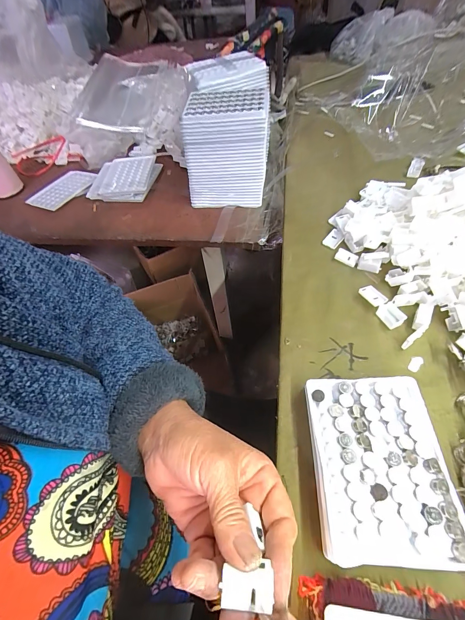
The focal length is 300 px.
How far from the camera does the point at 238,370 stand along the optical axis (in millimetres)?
1170

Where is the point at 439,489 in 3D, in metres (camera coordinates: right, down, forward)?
(0.148, 0.129, 0.215)

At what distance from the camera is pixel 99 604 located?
0.667 ft

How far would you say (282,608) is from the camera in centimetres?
15.4

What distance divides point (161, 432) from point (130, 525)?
143 millimetres

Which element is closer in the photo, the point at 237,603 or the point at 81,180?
the point at 237,603

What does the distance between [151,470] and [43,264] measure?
20.4 centimetres

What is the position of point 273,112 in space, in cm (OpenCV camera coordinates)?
(9.2, -44.7, 67.7)

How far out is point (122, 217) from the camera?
0.558 metres

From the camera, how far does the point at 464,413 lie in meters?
0.263

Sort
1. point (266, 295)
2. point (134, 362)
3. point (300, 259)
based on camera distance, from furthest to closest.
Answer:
point (266, 295)
point (300, 259)
point (134, 362)

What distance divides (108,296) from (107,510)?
21.1 cm

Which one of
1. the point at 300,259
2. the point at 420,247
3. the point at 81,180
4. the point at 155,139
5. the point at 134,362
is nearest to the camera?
the point at 134,362

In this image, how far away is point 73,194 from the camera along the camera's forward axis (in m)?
0.598

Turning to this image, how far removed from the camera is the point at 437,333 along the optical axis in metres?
0.310

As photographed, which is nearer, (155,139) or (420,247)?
(420,247)

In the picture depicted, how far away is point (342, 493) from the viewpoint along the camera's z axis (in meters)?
0.218

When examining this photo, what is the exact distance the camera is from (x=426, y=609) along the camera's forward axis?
0.185 m

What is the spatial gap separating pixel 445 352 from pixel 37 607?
37.1 cm

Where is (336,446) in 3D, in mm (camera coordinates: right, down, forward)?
(82, 108, 237)

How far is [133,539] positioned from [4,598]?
0.449ft

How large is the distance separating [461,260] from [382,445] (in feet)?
0.729
